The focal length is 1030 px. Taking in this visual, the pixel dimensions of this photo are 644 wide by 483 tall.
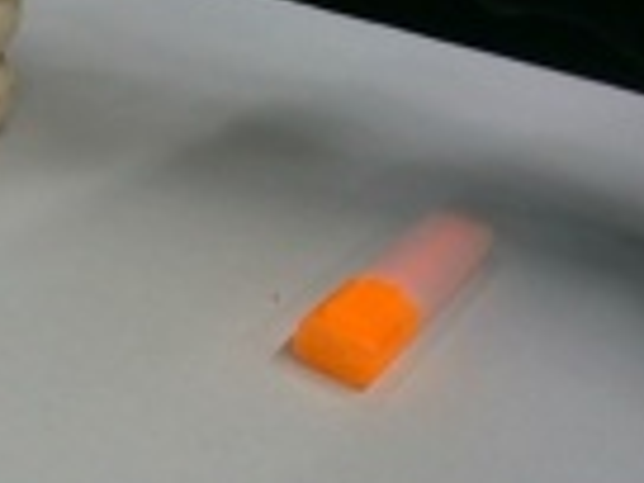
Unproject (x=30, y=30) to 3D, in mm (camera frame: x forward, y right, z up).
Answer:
(533, -153, 113)

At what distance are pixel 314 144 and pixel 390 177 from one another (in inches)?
1.51

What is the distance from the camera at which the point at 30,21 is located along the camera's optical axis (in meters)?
0.550

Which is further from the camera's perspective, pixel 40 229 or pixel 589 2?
pixel 589 2

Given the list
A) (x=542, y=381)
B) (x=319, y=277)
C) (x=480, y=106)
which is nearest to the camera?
(x=542, y=381)

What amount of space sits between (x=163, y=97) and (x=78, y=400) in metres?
0.243

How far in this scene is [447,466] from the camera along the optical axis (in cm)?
28.5

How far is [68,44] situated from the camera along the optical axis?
52.5 centimetres

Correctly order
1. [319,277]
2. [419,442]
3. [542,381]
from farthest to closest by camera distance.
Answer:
[319,277]
[542,381]
[419,442]

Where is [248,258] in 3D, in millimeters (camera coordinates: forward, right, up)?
(363, -26, -6)

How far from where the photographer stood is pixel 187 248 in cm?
35.7

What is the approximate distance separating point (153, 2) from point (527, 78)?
0.221 metres

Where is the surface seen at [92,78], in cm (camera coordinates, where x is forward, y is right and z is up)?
(48.9, -11.0, 7.9)

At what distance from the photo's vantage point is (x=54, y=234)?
1.125ft

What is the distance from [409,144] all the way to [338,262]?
135mm

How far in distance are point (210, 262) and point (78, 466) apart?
0.399 feet

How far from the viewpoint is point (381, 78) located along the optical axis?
0.583 meters

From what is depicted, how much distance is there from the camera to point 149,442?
0.260m

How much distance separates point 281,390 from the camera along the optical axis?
296 millimetres

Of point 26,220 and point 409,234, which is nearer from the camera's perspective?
point 26,220

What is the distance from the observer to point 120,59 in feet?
1.711

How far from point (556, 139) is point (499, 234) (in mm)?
138

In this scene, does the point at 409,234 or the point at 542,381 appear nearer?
the point at 542,381
